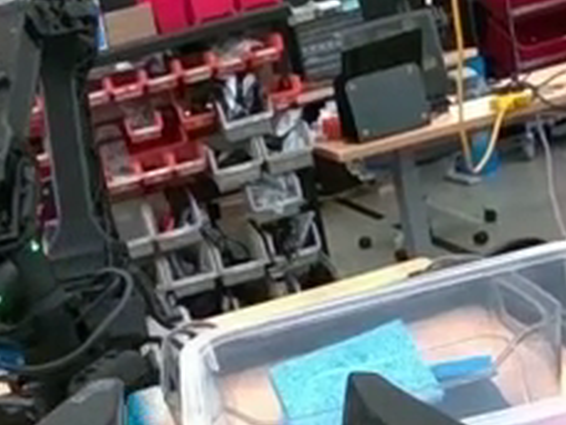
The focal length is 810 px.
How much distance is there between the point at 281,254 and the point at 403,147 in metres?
0.48

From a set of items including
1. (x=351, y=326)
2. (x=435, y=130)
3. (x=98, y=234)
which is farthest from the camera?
(x=435, y=130)

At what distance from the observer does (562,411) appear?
313mm

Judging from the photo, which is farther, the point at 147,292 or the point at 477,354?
the point at 147,292

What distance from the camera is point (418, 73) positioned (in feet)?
8.31

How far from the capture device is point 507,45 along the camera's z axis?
12.373ft

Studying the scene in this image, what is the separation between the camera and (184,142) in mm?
2460

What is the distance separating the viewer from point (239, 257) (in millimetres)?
2565

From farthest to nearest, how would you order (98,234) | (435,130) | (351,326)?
(435,130)
(98,234)
(351,326)

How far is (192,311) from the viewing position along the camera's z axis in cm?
249.6

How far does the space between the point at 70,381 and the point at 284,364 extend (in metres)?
0.24

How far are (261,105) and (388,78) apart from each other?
0.39 m

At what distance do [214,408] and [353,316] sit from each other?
0.11 metres

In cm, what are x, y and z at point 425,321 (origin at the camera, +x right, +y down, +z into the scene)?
(8.4, 6.8, 51.0)

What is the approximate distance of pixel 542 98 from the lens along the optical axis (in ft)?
8.28

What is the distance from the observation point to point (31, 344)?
24.31 inches

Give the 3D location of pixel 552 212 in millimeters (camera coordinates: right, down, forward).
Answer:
(1144, 11, 3750)

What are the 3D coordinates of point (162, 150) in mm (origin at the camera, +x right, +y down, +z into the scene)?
(-380, -189, 2467)

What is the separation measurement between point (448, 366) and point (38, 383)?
13.21 inches

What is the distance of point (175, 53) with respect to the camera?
2367mm

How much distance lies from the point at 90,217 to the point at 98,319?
0.387 feet

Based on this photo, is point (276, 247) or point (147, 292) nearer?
point (147, 292)

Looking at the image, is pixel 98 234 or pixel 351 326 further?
pixel 98 234
